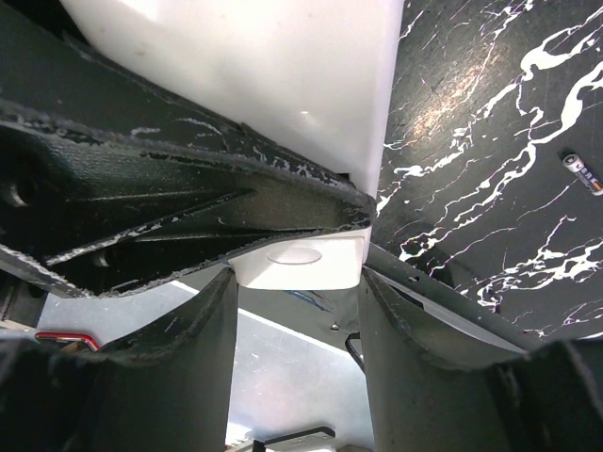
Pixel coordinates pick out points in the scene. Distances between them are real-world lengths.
dist pixel [73, 283] to pixel [217, 350]?
Answer: Around 39 millimetres
How much greater is the camera distance to pixel [236, 269] than to pixel [73, 283]?
Answer: Around 49 millimetres
Of the two, pixel [442, 168] and pixel [318, 45], which is closest to the camera?
Answer: Pixel [318, 45]
Depth reading at pixel [327, 113]?
Answer: Around 75 millimetres
